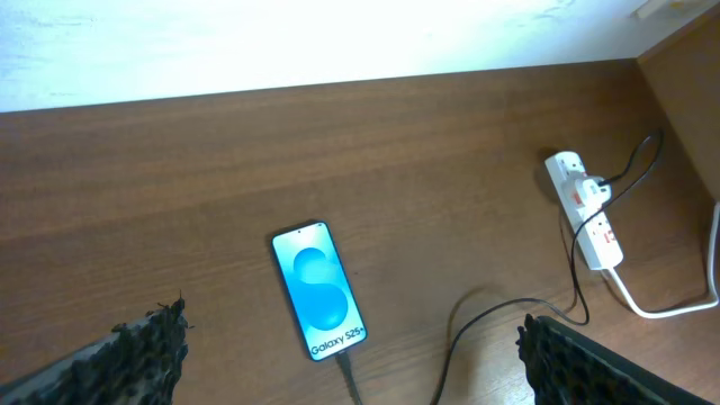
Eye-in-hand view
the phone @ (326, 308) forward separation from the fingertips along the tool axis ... 0.273 m
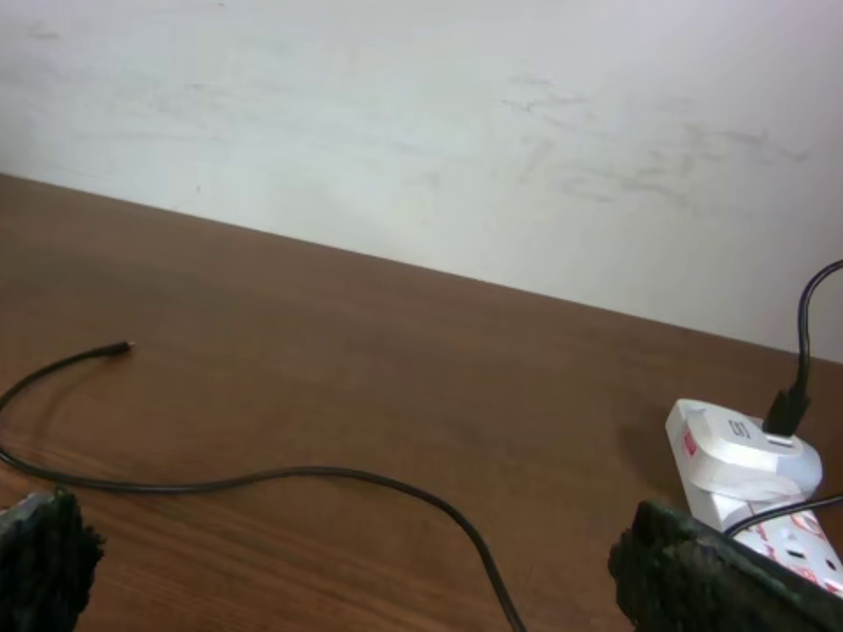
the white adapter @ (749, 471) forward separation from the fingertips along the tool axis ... 0.185 m
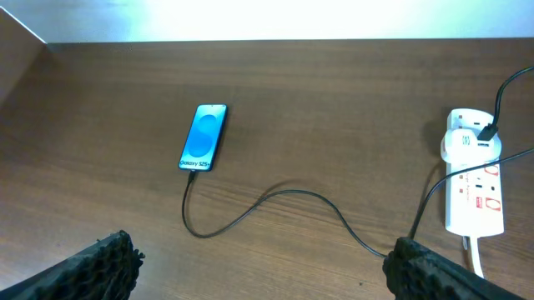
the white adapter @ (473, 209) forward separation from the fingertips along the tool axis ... 0.242 m
